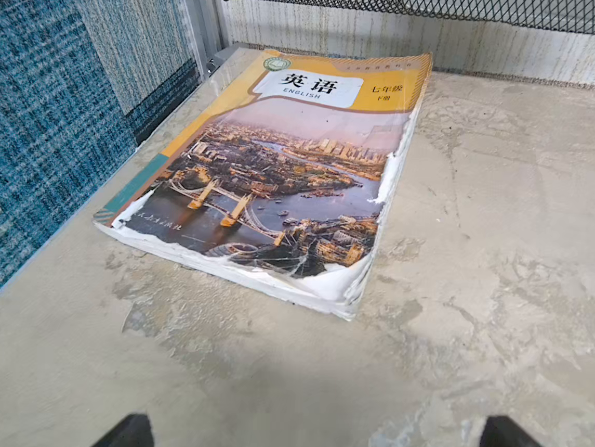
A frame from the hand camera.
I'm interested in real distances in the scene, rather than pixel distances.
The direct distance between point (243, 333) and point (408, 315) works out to 3.5 in.
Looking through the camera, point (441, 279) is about 7.8 in away.
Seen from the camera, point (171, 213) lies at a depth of 8.9 in.
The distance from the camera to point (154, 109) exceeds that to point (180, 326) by 8.1 in.
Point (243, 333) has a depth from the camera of 7.4 in.
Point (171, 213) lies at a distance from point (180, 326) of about 2.7 in.
